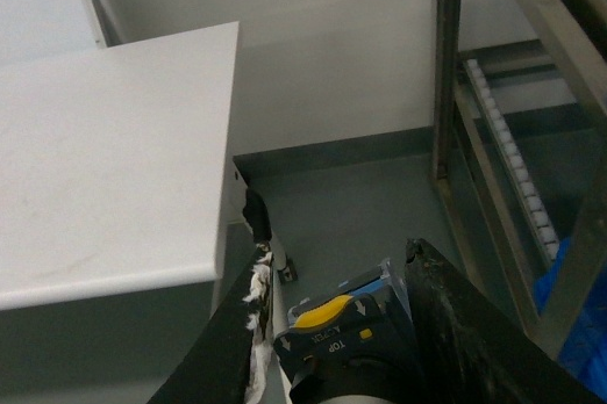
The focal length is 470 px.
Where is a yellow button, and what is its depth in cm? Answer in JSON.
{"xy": [322, 314], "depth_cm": 9.9}
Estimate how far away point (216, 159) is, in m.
0.556
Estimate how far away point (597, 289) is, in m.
0.516
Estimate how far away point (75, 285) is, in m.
0.462
